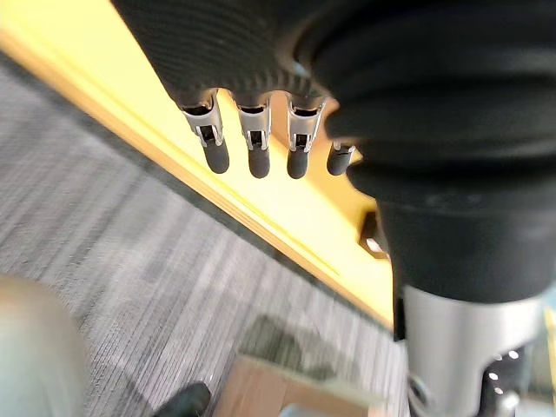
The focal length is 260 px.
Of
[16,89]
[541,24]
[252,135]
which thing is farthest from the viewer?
[16,89]

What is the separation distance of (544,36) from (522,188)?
0.98 inches

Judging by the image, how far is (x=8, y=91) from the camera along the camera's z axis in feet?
1.323

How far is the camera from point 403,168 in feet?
0.200

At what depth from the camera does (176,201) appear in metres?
0.545

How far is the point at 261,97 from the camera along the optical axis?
0.116m

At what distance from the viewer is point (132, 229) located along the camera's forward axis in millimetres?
488

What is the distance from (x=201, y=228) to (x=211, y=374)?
307 millimetres

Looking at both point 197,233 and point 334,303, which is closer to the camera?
point 197,233

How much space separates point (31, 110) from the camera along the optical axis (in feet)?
1.371

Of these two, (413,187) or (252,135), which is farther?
(252,135)

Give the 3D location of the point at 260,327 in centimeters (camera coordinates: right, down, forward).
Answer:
(-5.9, 27.2, 63.5)

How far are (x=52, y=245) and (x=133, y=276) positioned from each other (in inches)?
5.13

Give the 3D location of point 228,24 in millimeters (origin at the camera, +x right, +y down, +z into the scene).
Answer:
(-14, -47, 63)

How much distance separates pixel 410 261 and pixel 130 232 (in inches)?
20.76

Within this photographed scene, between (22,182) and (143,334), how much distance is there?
318mm

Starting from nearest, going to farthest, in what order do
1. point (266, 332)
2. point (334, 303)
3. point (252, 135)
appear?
point (252, 135), point (266, 332), point (334, 303)

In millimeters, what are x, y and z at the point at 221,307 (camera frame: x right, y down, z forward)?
(-139, 204, 579)

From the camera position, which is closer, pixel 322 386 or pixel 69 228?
pixel 69 228

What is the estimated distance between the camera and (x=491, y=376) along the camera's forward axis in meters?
0.063

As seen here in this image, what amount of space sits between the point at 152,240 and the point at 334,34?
532 mm

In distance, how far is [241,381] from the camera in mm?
578

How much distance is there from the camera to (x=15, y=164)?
39.8 cm
